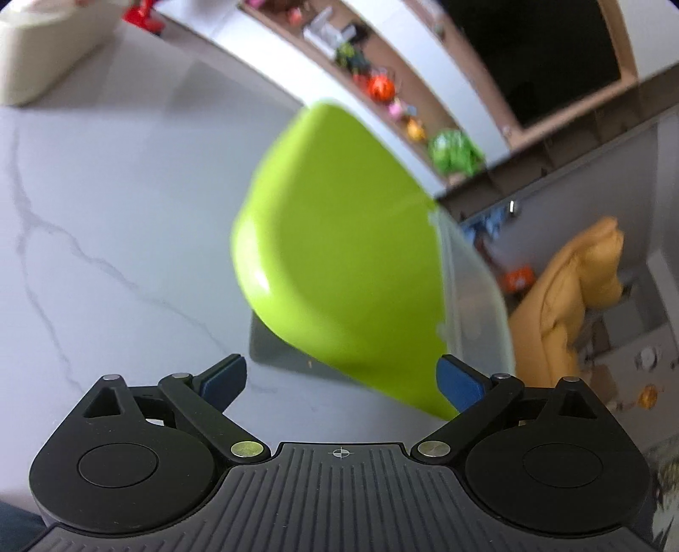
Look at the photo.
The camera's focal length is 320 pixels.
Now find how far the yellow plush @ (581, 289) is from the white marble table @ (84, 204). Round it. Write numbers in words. One hundred fifty-two centimetres.
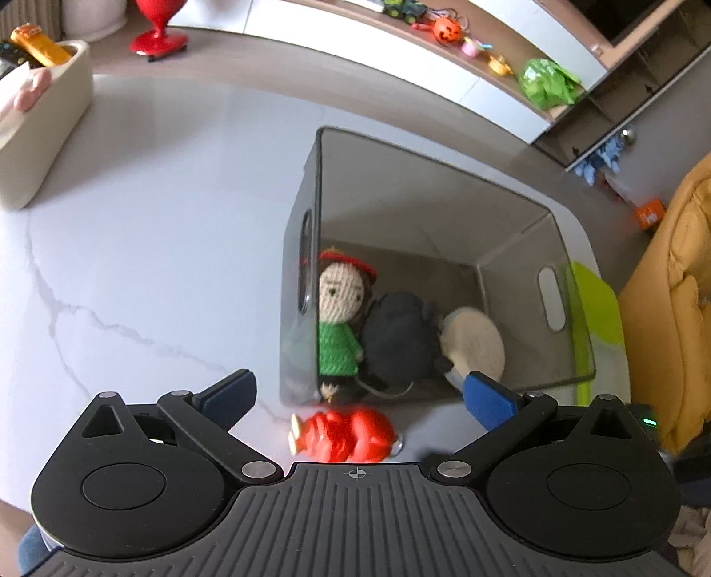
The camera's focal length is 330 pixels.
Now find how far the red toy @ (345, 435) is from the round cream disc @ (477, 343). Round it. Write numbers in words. Seventeen centimetres.
